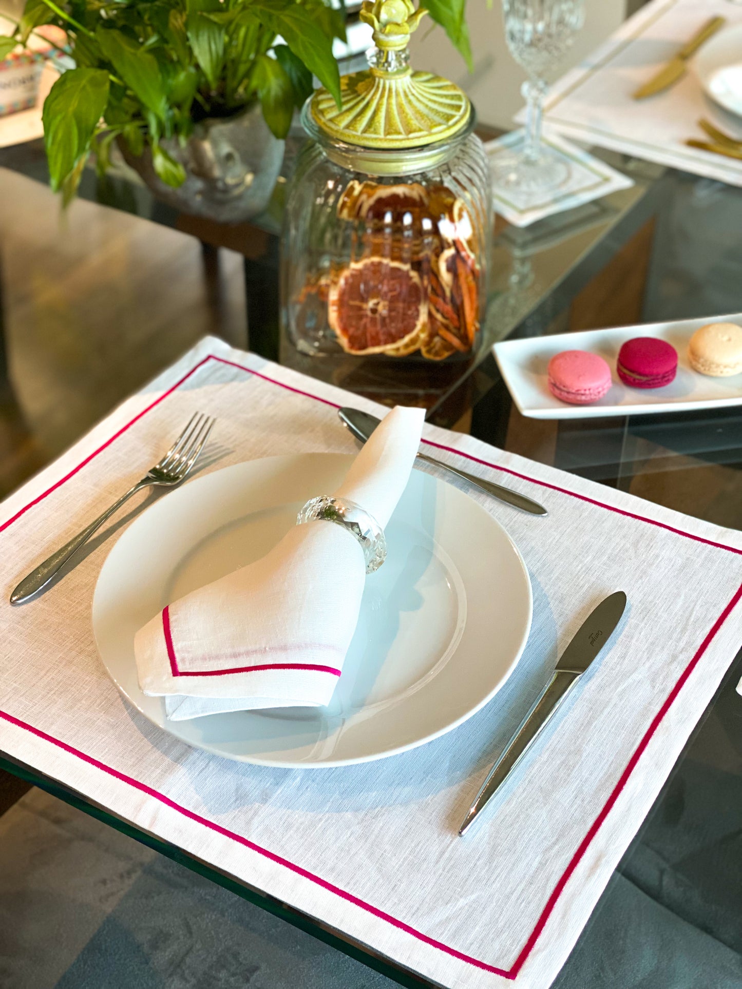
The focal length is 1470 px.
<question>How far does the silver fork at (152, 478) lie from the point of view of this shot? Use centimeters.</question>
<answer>Maybe 102 centimeters.</answer>
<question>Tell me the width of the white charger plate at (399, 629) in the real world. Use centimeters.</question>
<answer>roughly 26 centimeters</answer>
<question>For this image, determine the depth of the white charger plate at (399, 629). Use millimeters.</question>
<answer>Estimated at 886 millimeters.</answer>
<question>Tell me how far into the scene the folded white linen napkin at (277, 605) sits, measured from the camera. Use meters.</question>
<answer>Maybe 0.83 meters.</answer>
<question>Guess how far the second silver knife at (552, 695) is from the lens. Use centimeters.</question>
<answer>Estimated at 88 centimeters.</answer>
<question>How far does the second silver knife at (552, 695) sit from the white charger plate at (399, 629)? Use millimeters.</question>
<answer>approx 100 millimeters</answer>
